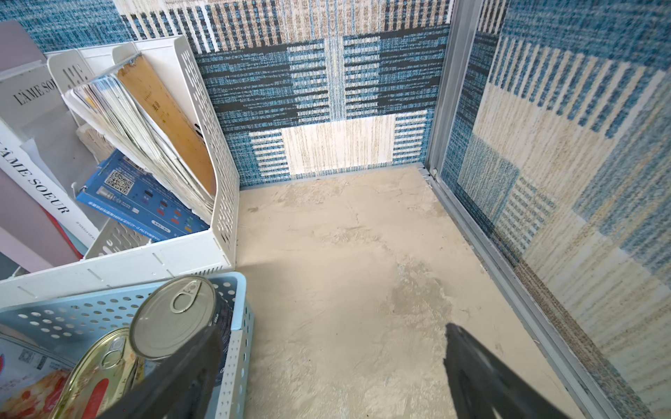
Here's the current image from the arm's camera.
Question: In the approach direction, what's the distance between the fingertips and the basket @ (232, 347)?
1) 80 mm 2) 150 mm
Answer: 1

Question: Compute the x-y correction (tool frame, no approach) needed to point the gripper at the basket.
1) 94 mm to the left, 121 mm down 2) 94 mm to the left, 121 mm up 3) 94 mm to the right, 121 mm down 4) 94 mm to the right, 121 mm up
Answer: 1

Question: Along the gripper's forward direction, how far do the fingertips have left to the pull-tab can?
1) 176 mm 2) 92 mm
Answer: 2

